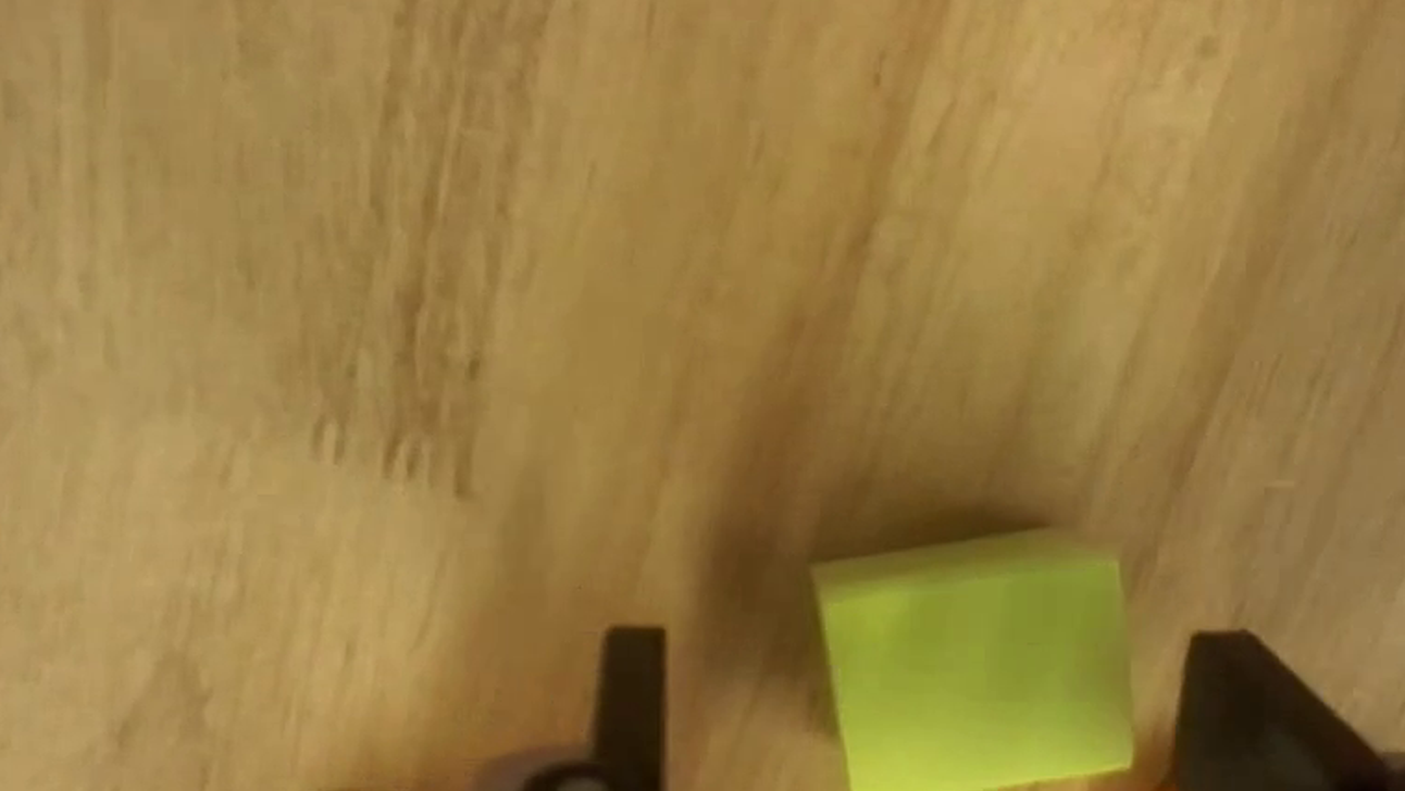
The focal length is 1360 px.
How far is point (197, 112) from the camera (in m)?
0.170
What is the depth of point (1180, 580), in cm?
18.3
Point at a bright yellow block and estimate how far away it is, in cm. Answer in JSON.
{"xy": [972, 628], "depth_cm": 15.6}
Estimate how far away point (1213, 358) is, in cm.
17.5
